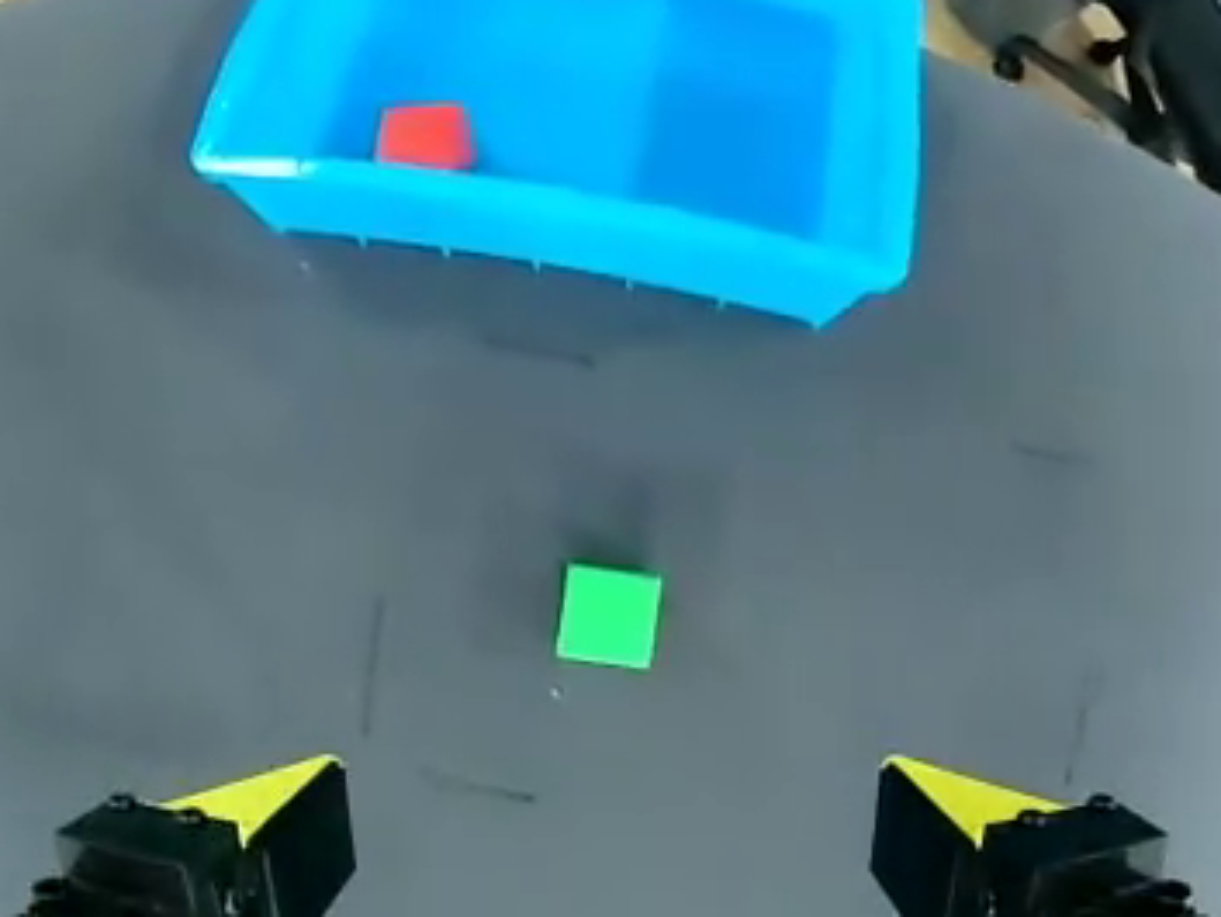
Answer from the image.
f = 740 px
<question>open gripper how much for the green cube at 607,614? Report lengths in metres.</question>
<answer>The green cube at 607,614 measures 0.031 metres across.</answer>
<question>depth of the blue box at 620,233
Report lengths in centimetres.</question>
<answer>The estimated depth of the blue box at 620,233 from the camera is 20.6 centimetres.</answer>
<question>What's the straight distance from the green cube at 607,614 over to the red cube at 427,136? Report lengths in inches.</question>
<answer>The real-world distance between the green cube at 607,614 and the red cube at 427,136 is approximately 6.8 inches.</answer>
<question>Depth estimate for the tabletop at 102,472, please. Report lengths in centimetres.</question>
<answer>From the lens, the tabletop at 102,472 is about 23.6 centimetres away.</answer>
